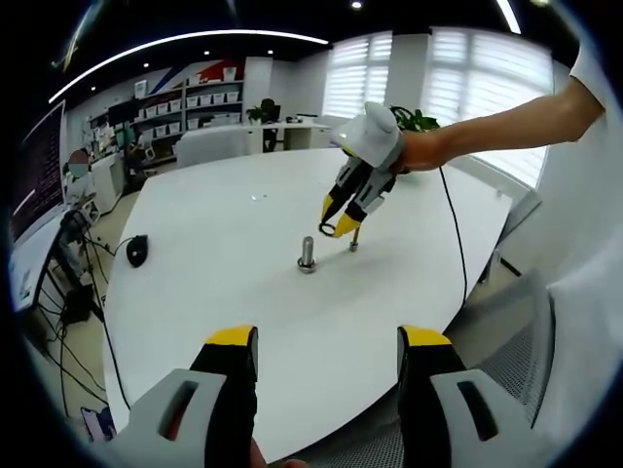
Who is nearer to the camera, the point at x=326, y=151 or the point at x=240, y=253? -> the point at x=240, y=253
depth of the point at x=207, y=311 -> 27.4 cm
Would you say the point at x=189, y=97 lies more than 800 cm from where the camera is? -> nope
